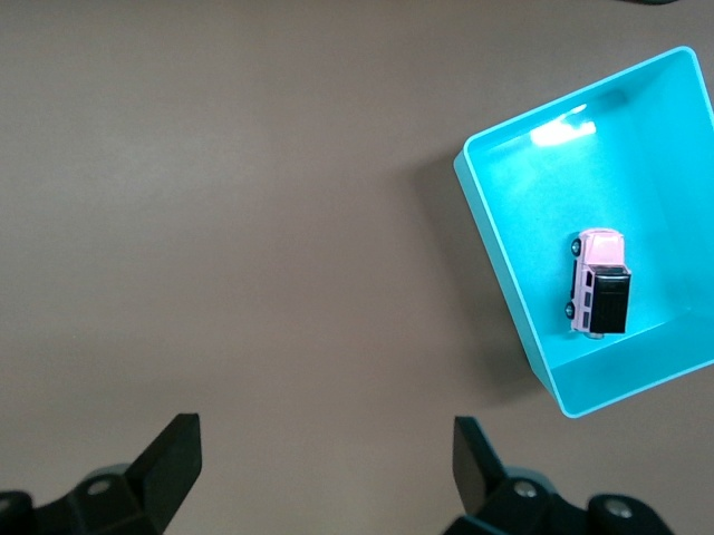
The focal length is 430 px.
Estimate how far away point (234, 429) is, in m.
0.564
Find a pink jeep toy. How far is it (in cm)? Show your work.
Position in the image: (600, 281)
Opposite edges: (594, 337), (605, 228)
Span in pixels = √((605 − 594)² + (337 − 228)²) = 110 px
Physical span ≈ 12.9 cm
Distance = focal length × physical span ÷ span in pixels = 430 × 12.9 ÷ 110 = 50.4 cm
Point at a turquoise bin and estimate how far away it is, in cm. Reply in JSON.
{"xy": [497, 246], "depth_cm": 46.4}
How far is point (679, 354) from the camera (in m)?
0.477
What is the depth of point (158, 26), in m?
0.505
